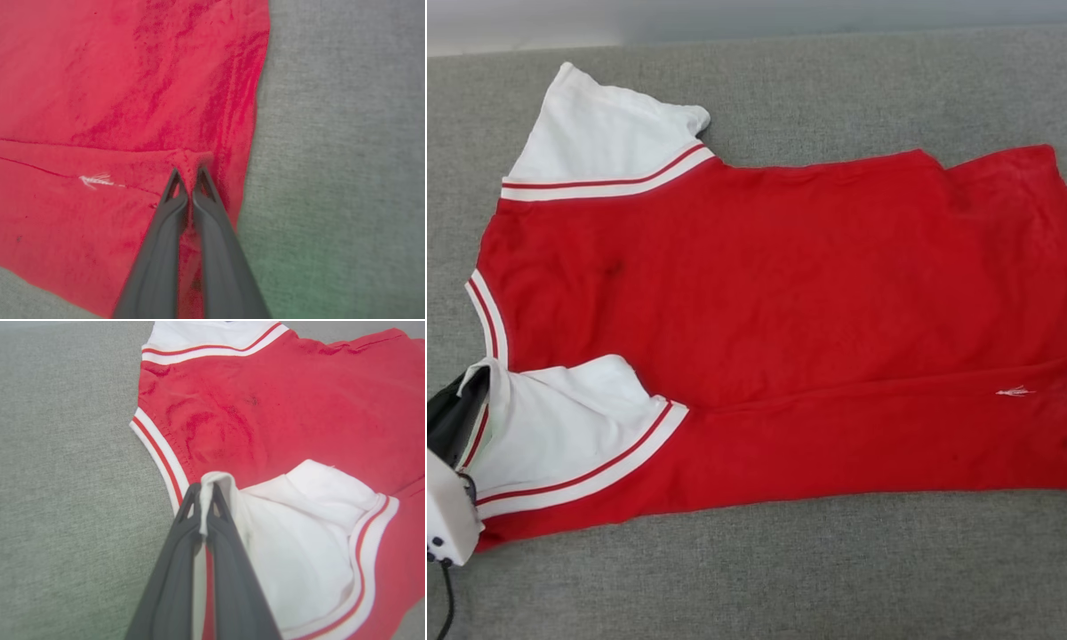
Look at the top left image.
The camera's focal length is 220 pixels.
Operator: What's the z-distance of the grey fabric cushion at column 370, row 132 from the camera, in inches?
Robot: about 4.3 in
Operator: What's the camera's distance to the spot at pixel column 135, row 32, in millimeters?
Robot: about 139 mm
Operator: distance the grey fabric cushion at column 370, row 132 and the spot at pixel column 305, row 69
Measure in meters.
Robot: about 0.046 m
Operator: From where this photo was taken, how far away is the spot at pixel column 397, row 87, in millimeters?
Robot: about 113 mm
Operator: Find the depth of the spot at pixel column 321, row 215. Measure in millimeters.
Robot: about 101 mm
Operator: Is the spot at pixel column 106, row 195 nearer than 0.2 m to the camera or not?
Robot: yes
